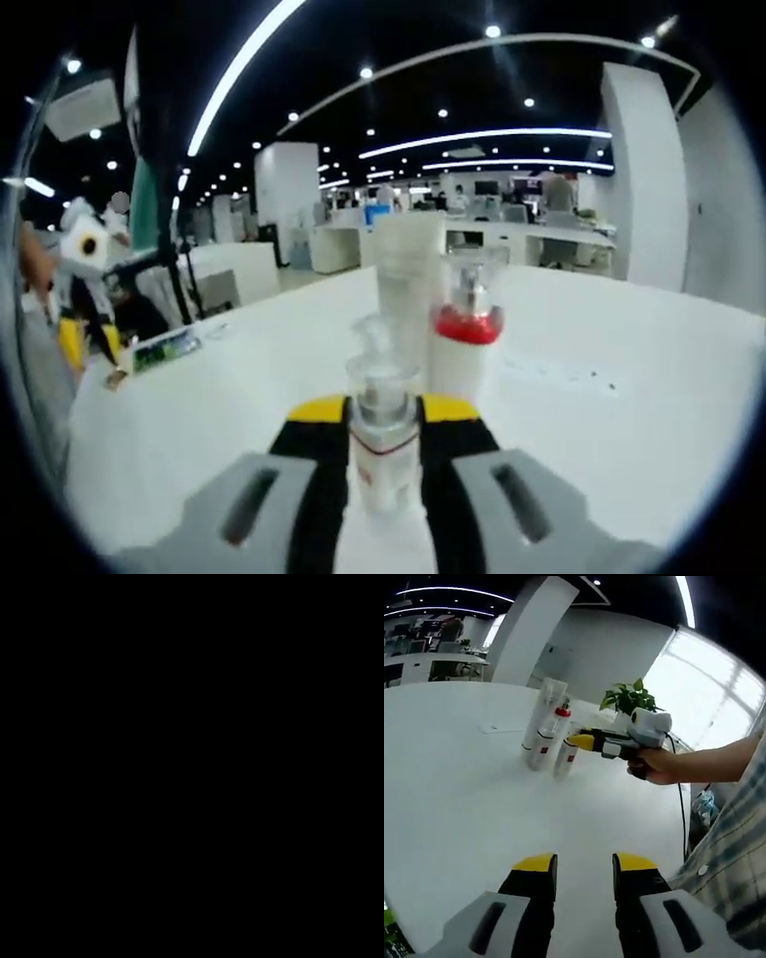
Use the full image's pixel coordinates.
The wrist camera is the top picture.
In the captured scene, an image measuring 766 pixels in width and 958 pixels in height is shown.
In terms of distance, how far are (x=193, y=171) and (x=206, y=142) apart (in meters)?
1.16

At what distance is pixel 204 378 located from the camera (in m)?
0.27

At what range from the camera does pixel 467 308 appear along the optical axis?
0.427 ft

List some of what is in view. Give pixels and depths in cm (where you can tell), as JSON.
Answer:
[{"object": "red-collared pump bottle", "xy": [465, 342], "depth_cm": 12.6}, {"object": "small clear bottle", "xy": [383, 437]}]

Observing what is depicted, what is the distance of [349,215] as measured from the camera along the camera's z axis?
332.0 cm

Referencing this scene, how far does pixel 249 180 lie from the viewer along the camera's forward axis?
466.4 cm

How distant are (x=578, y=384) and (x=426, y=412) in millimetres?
249

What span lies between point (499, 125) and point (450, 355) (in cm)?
514.3

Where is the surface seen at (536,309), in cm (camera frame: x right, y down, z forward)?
(29.2, 4.8, 41.3)

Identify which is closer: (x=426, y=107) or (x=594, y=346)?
(x=594, y=346)

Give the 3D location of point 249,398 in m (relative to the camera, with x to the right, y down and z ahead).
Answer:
(-0.156, 0.133, 0.241)

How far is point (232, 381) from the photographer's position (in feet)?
0.88

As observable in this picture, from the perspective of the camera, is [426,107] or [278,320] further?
[426,107]

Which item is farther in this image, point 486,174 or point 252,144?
point 486,174

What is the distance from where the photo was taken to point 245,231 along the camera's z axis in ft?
15.80

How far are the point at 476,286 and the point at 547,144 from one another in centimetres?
617.8

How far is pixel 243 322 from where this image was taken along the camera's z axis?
1.481 ft

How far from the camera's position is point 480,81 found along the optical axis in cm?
237.6
